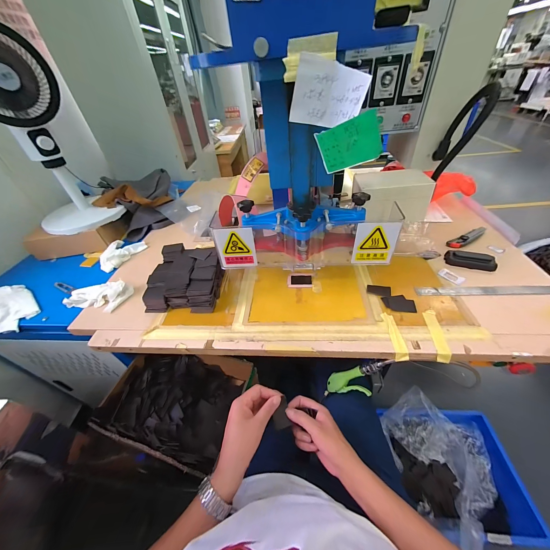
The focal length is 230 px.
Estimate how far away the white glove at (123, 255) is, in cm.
79.5
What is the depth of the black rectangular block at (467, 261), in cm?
61.2
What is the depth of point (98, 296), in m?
0.617
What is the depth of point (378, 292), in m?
0.572
